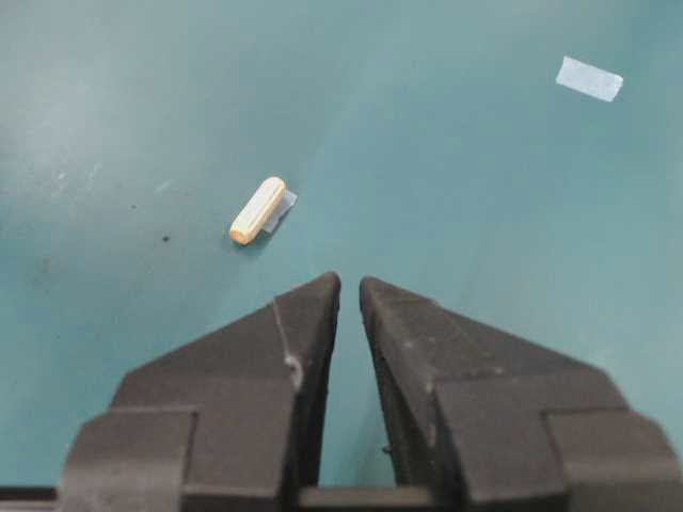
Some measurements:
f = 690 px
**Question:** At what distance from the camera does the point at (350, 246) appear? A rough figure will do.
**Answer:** Approximately 22 cm.

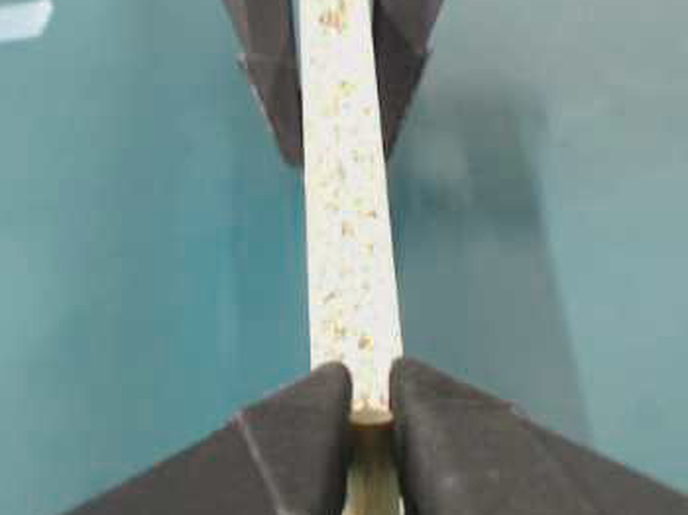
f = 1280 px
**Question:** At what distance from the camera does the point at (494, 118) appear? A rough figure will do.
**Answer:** Approximately 34 cm.

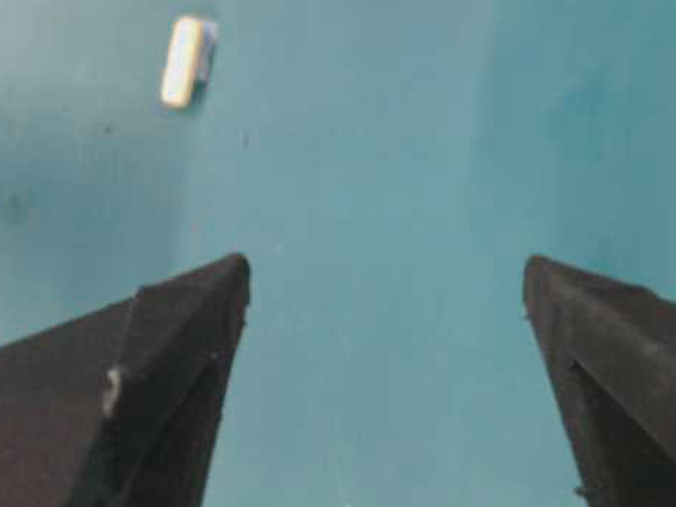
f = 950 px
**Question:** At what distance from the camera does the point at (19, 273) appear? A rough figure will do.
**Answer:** Approximately 27 cm.

